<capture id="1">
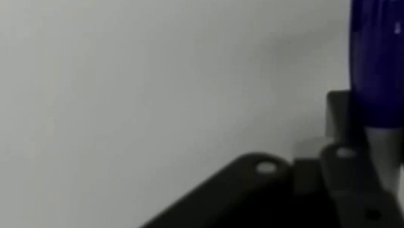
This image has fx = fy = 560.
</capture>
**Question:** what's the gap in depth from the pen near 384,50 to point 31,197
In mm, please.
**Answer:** 108 mm

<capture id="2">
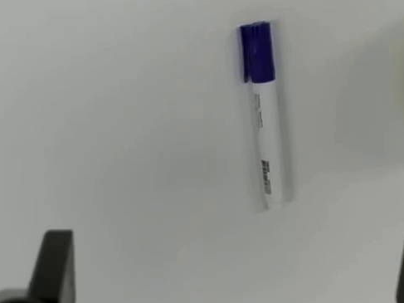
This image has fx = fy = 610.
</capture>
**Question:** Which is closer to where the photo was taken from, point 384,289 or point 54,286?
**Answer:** point 54,286

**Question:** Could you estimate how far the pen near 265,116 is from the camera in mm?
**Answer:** 420 mm

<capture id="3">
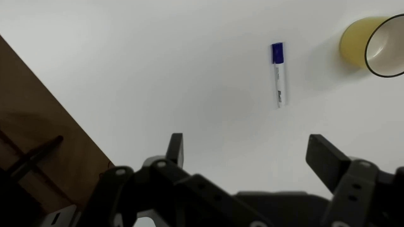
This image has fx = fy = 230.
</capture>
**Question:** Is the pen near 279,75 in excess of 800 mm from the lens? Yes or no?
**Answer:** no

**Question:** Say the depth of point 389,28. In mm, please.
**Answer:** 411 mm

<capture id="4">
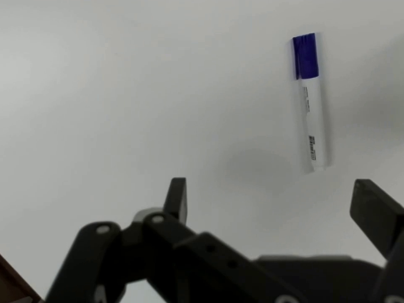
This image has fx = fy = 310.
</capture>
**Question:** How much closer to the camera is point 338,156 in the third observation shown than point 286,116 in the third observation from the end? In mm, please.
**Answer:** 309 mm

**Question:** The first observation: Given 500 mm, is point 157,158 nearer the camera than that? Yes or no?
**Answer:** yes

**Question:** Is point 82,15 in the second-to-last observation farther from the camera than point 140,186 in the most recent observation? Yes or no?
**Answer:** yes

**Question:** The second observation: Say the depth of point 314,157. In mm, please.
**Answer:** 448 mm

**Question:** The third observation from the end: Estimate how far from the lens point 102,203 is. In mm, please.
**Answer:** 443 mm

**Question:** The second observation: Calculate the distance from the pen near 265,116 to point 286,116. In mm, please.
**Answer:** 22 mm

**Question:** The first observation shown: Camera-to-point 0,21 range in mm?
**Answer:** 223 mm

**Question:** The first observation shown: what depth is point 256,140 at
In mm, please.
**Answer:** 221 mm

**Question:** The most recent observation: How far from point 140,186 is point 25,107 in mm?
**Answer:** 145 mm

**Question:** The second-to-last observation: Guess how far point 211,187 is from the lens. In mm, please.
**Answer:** 92 mm

